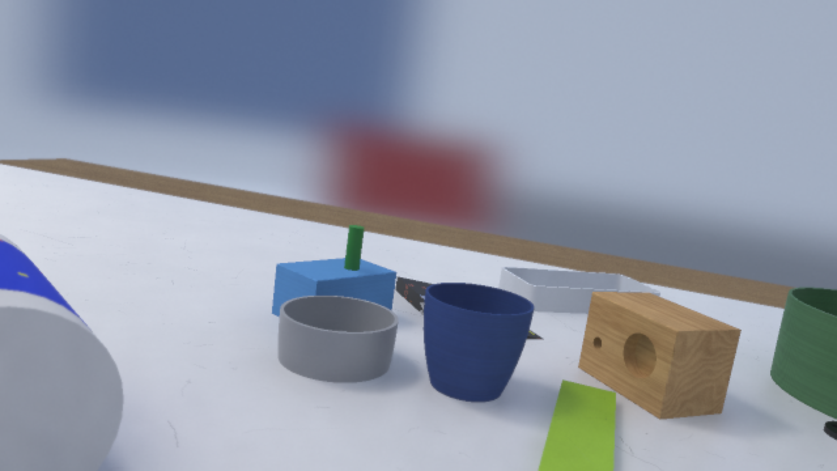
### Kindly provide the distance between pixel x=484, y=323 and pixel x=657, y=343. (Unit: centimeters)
9

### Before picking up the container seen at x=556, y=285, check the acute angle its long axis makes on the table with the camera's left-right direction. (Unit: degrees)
17

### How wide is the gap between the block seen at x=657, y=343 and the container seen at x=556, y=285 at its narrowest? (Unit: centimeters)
10

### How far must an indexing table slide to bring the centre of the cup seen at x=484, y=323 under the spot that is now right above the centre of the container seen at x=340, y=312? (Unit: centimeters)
7

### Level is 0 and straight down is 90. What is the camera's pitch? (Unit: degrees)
10

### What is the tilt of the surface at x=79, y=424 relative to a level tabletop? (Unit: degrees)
90

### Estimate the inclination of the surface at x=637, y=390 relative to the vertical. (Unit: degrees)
0

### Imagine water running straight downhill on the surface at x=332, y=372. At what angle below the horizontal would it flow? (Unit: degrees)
85

